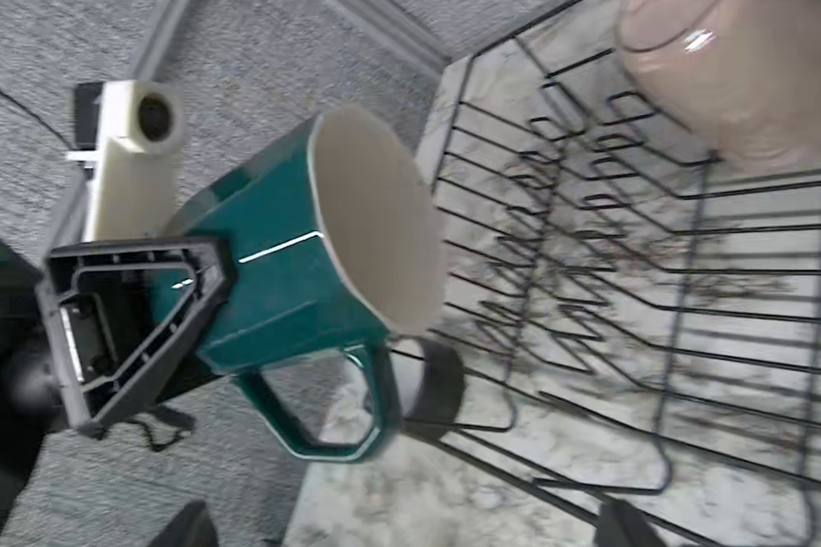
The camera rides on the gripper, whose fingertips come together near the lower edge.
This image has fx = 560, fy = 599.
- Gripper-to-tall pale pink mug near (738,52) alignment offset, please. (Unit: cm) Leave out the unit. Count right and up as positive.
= [16.8, 3.2]
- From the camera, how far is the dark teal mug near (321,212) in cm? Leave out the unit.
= 18.3
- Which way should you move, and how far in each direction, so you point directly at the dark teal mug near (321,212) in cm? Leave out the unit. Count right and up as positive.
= [-2.8, 0.9]
